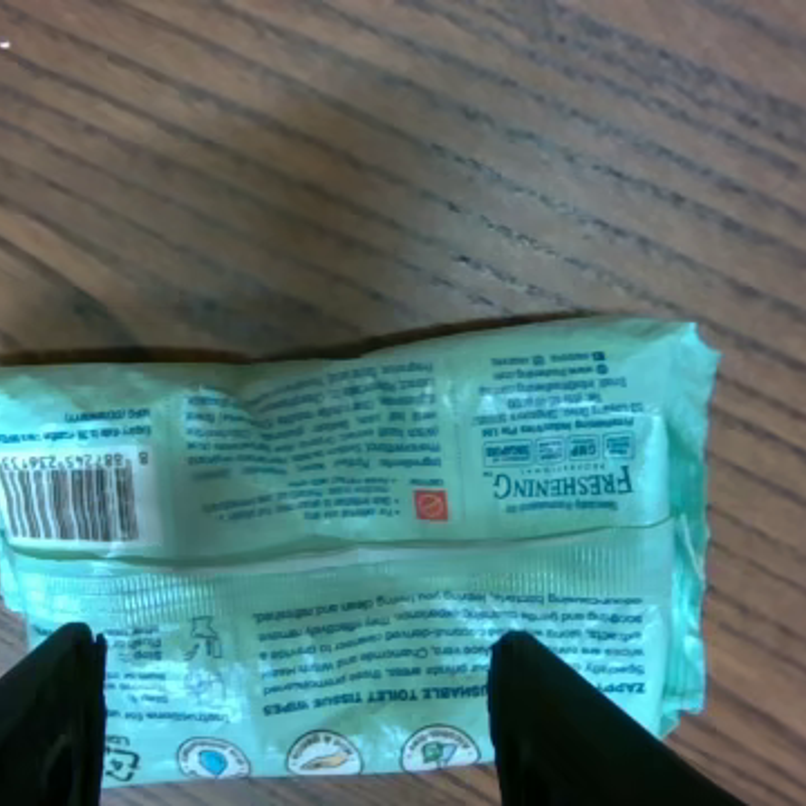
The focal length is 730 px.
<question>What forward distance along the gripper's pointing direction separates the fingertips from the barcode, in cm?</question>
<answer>2.6 cm</answer>
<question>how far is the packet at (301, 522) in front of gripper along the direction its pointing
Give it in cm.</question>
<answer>2.4 cm</answer>
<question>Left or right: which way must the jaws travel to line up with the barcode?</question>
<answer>Left</answer>
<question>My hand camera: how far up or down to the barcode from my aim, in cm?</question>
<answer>Up: 0.8 cm</answer>
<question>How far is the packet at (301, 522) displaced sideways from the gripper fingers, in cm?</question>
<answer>Left: 0.2 cm</answer>
